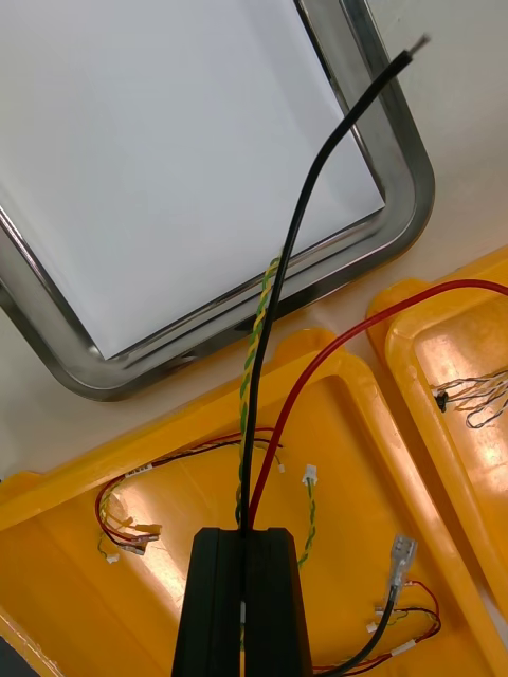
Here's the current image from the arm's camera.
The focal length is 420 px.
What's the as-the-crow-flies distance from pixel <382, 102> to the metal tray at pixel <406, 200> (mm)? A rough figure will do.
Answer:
I get 53 mm.
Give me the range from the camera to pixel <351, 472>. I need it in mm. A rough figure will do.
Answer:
317 mm from the camera.
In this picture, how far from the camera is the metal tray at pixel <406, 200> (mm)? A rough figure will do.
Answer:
It's 234 mm away.
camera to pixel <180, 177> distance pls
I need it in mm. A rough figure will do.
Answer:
Pixel <180, 177> sits about 254 mm away.
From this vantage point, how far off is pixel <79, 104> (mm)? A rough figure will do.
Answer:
Approximately 242 mm.
